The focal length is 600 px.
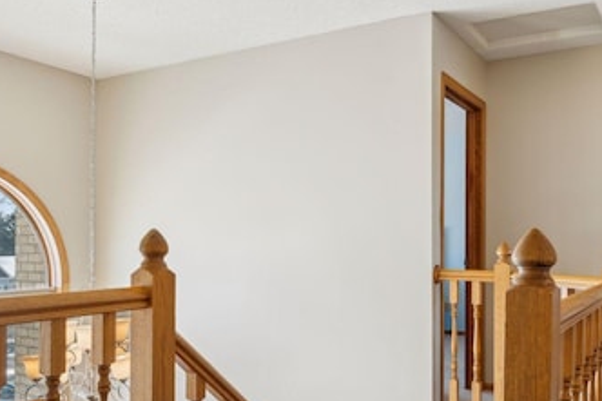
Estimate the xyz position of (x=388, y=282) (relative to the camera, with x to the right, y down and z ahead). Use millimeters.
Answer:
(512, 478, 3426)

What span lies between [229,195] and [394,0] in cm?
167

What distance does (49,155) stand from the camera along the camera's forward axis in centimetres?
460

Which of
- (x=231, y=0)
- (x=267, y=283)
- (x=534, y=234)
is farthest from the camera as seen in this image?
(x=267, y=283)

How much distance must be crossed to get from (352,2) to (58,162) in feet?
8.63

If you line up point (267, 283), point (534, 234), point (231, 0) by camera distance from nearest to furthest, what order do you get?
point (534, 234)
point (231, 0)
point (267, 283)

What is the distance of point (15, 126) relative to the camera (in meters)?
4.36

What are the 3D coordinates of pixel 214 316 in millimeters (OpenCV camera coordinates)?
(-594, 813, 4142)

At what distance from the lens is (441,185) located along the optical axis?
3.49m

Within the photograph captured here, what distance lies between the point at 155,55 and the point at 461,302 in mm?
2998

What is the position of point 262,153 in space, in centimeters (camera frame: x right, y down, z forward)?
(-25, -30, 400)

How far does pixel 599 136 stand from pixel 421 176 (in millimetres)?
1462

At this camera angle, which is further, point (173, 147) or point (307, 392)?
point (173, 147)

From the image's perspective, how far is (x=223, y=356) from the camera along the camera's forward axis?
13.2 feet

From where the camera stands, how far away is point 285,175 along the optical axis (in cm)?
389

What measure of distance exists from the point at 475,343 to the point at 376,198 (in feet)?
3.28

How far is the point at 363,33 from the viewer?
3628 millimetres

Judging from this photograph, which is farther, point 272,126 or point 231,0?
point 272,126

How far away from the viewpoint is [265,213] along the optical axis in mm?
3961

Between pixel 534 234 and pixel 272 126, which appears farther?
pixel 272 126

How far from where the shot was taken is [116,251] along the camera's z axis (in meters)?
4.75

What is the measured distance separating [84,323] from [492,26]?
308 cm

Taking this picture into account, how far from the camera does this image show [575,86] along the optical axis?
403 cm
